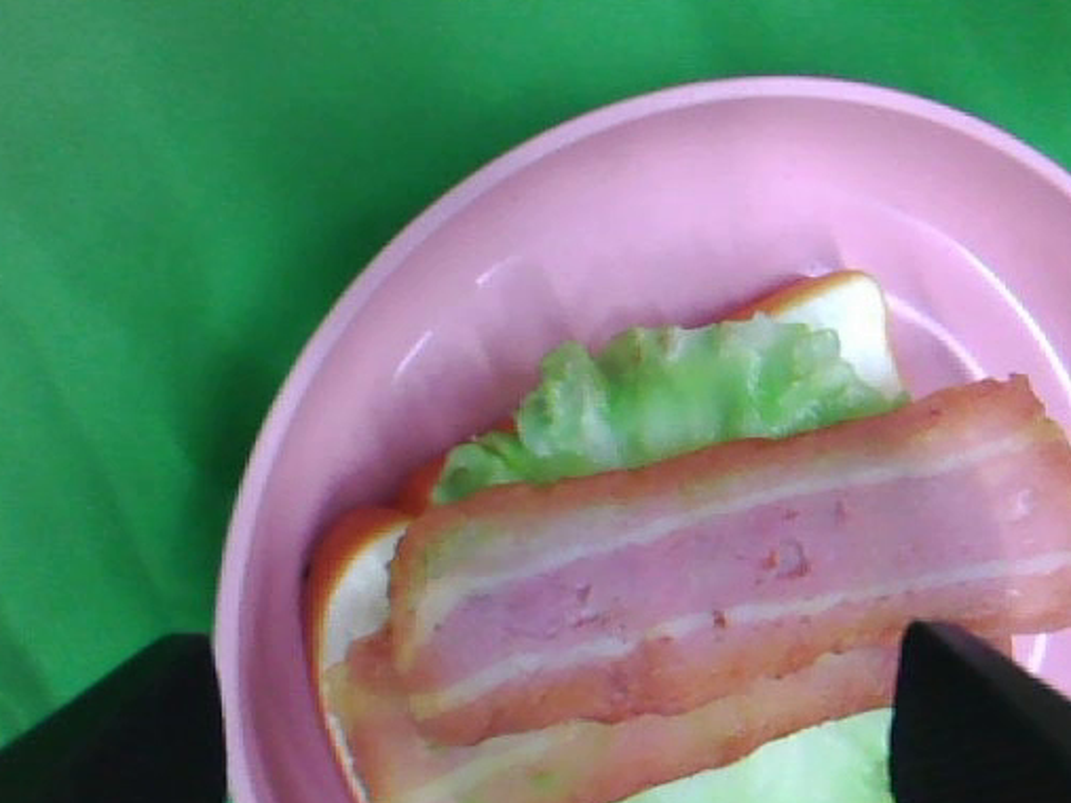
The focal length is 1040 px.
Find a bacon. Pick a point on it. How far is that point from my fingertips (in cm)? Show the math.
Where the fingertips would meet: pixel (554, 703), depth: about 12.1 cm
Bacon: pixel (609, 596), depth: about 18.5 cm
Forward = object depth - fingertip depth = 18.5 - 12.1 = 6.4 cm
Right of the fingertips: about 1.0 cm
Down from the fingertips: about -0.2 cm
Total distance = sqrt(forward^2 + right^2 + down^2) = sqrt(6.4^2 + 1.0^2 + (-0.2)^2) = 6.5 cm
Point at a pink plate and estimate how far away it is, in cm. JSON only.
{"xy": [666, 206], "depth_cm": 20.5}
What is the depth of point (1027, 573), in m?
0.20
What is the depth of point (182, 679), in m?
0.11
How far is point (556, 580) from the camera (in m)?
0.18
